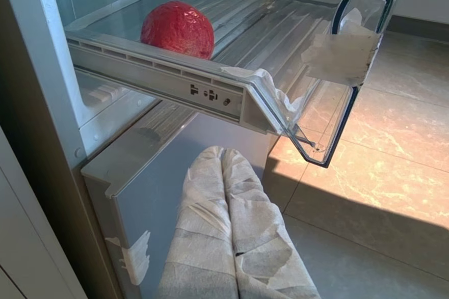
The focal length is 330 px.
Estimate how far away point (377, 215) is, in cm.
134.9
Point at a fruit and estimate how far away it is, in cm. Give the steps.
Position in the image: (177, 29)
Endpoints: (145, 18), (214, 36)
Size in pixels = √((214 − 145)² + (36 − 18)²) = 71 px
True size ≈ 7.1 cm
Depth = focal length × true size / size in pixels = 330 × 7.1 / 71 = 33.0 cm
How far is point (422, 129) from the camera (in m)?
1.75
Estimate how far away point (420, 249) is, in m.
1.24
